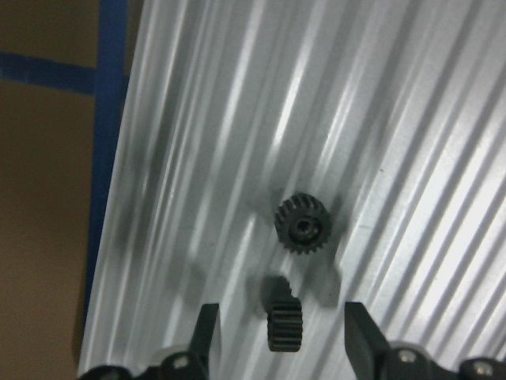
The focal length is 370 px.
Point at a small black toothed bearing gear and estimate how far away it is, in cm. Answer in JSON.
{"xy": [303, 223], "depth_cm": 14.2}
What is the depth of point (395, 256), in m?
0.154
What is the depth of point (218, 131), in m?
0.139
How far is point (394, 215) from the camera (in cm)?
14.8
